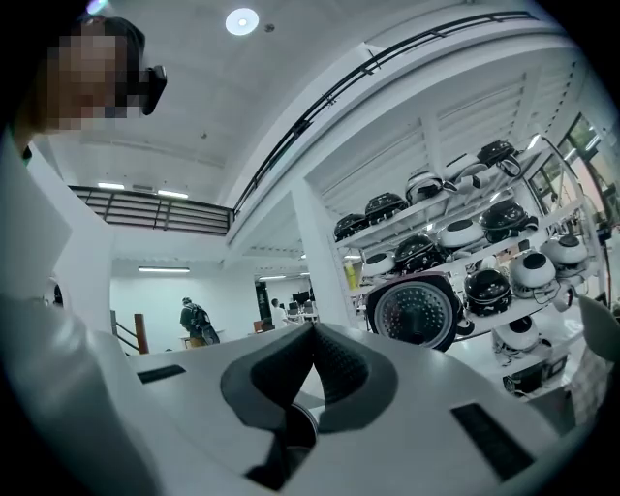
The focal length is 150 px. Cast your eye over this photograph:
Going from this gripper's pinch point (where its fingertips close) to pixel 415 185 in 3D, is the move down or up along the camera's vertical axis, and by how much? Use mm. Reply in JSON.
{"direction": "up", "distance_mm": 512}

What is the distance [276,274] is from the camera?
5.856m

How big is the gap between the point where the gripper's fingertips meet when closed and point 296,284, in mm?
7301

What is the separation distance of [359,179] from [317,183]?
852 millimetres

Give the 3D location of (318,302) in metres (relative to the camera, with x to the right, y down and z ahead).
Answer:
(0.040, 0.441, 1.238)

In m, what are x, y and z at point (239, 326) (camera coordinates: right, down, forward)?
(-2.120, 2.143, 3.671)

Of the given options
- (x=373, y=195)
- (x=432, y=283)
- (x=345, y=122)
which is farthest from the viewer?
(x=373, y=195)

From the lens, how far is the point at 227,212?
11.042 ft

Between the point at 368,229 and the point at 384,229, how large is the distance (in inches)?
5.32

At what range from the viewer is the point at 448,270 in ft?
2.296

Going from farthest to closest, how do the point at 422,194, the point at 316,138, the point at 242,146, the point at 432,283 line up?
the point at 242,146 > the point at 316,138 > the point at 422,194 > the point at 432,283

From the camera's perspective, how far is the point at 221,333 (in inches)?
122.47

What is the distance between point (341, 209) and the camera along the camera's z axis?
109.44 inches

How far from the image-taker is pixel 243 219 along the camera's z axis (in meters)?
2.344

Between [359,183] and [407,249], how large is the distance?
5.219ft

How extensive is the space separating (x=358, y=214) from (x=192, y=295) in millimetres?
4220

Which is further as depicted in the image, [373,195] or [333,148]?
[373,195]

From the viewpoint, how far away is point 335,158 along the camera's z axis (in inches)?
49.74

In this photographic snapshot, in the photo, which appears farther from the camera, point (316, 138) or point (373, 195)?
point (373, 195)

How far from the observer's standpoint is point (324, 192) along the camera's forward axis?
84.40 inches

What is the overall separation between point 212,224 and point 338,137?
3.196 metres

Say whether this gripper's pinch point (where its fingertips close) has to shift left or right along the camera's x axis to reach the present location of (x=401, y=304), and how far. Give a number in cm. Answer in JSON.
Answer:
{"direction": "right", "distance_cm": 27.3}

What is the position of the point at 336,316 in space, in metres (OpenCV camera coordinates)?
(0.184, 0.512, 1.108)

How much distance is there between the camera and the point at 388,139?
4.420ft

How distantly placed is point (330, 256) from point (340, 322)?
21.90 inches

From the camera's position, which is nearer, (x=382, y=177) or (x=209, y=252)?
(x=382, y=177)

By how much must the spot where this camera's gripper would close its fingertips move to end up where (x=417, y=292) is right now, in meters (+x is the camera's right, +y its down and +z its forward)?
(0.307, 0.062, 0.259)
